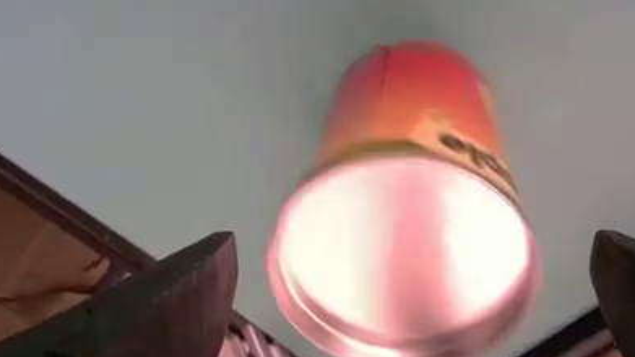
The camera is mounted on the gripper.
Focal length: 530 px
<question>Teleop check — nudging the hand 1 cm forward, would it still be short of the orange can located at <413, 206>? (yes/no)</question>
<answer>Yes.</answer>
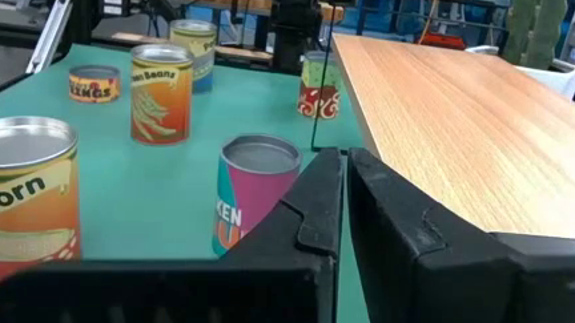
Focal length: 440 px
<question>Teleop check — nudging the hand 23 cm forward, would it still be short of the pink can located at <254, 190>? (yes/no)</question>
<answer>No.</answer>
